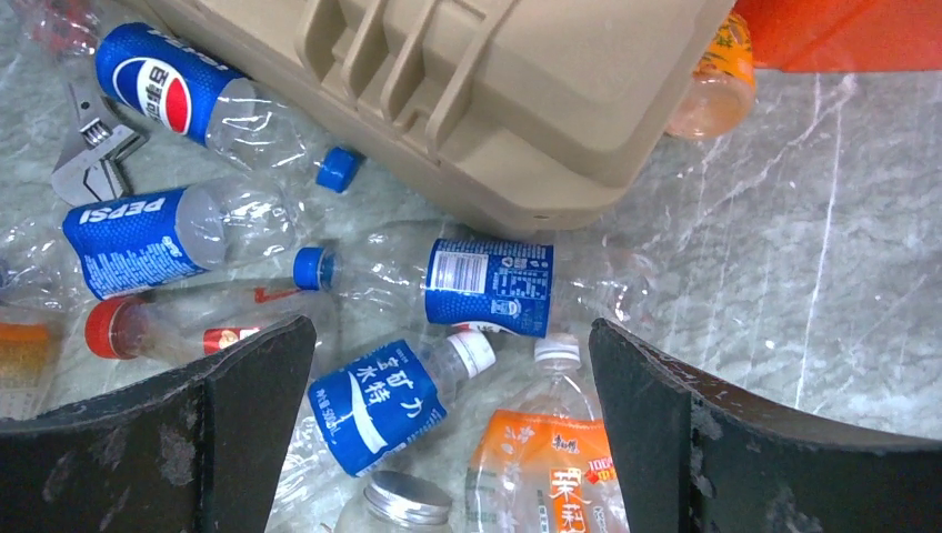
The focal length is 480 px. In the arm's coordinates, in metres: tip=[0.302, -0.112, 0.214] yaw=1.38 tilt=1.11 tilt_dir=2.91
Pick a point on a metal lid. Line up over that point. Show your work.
Metal lid: pixel (407, 499)
Going straight down, the gripper lands at: (438, 352)
Offset right in the picture ≈ -0.016 m
Offset up in the picture ≈ -0.084 m
Picture right, in the arm's axes = (cos(yaw), sin(yaw)) = (cos(1.38), sin(1.38)) = (0.190, 0.982)
Picture up, in the arm's axes = (-sin(yaw), cos(yaw)) = (-0.982, 0.190)
Move = offset right · picture right + offset up · picture up = -0.016 · (0.190, 0.982) + (-0.084) · (-0.982, 0.190) = (0.079, -0.032) m
Goal = tip + move = (0.302, -0.112) + (0.079, -0.032) = (0.381, -0.144) m
Length of the move = √(0.079² + (-0.032)²) = 0.085 m
Lined up before the move (within 0.02 m)? 0.085 ≥ 0.02, so no
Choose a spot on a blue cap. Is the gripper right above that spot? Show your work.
Blue cap: pixel (341, 161)
Going straight down, the gripper lands at: (438, 352)
Offset right in the picture ≈ -0.071 m
Offset up in the picture ≈ 0.133 m
Picture right, in the arm's axes = (cos(yaw), sin(yaw)) = (cos(1.38), sin(1.38)) = (0.190, 0.982)
Picture up, in the arm's axes = (-sin(yaw), cos(yaw)) = (-0.982, 0.190)
Move = offset right · picture right + offset up · picture up = -0.071 · (0.190, 0.982) + 0.133 · (-0.982, 0.190) = (-0.144, -0.044) m
Goal = tip + move = (0.302, -0.112) + (-0.144, -0.044) = (0.158, -0.156) m
Length of the move = √((-0.144)² + (-0.044)²) = 0.151 m
Lined up (within 0.02 m)? 0.151 ≥ 0.02, so no
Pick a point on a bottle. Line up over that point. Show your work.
Bottle: pixel (178, 86)
Going straight down, the gripper lands at: (438, 352)
Offset right in the picture ≈ -0.173 m
Offset up in the picture ≈ 0.166 m
Picture right, in the arm's axes = (cos(yaw), sin(yaw)) = (cos(1.38), sin(1.38)) = (0.190, 0.982)
Picture up, in the arm's axes = (-sin(yaw), cos(yaw)) = (-0.982, 0.190)
Move = offset right · picture right + offset up · picture up = -0.173 · (0.190, 0.982) + 0.166 · (-0.982, 0.190) = (-0.196, -0.138) m
Goal = tip + move = (0.302, -0.112) + (-0.196, -0.138) = (0.106, -0.250) m
Length of the move = √((-0.196)² + (-0.138)²) = 0.240 m
Lined up before the move (within 0.02 m)? 0.240 ≥ 0.02, so no
